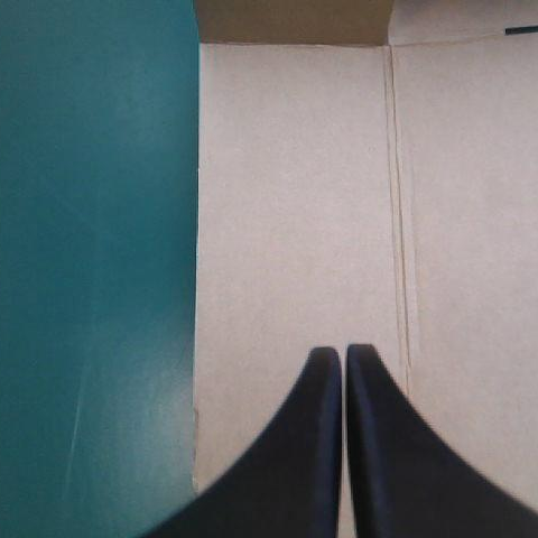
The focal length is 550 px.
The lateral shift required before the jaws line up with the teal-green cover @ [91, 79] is 13 cm to the left.
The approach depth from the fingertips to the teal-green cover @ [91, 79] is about 22 cm.
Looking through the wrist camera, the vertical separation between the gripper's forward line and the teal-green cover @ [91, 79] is 5 cm up.
